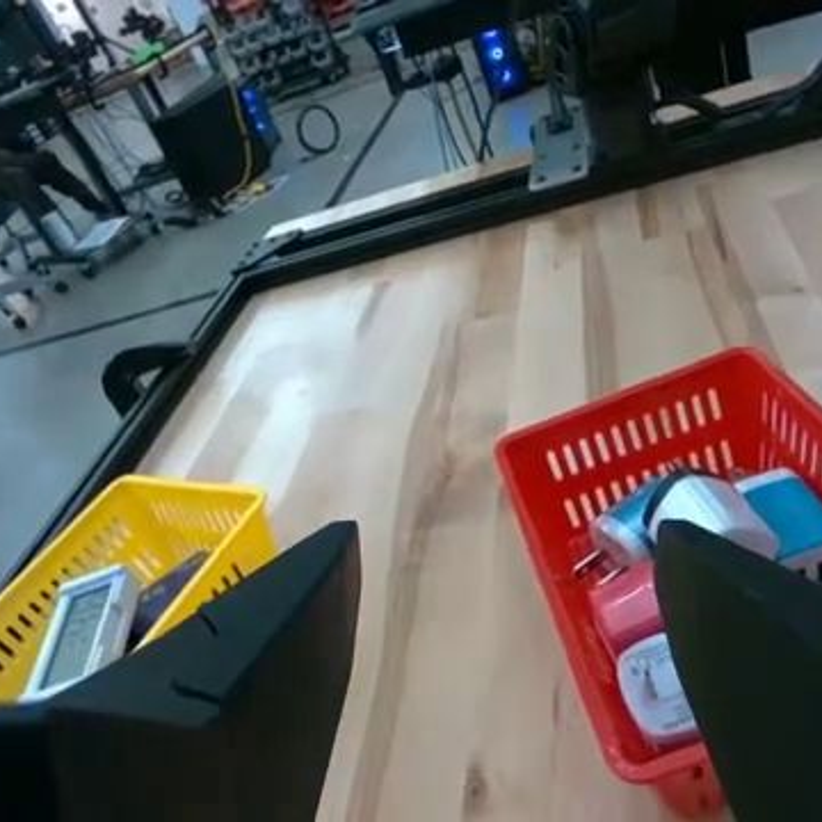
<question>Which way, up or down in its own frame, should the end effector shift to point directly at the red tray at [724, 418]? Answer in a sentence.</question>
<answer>Go down.</answer>
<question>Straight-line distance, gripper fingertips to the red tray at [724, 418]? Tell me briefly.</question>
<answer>Around 0.228 m to the red tray at [724, 418].</answer>
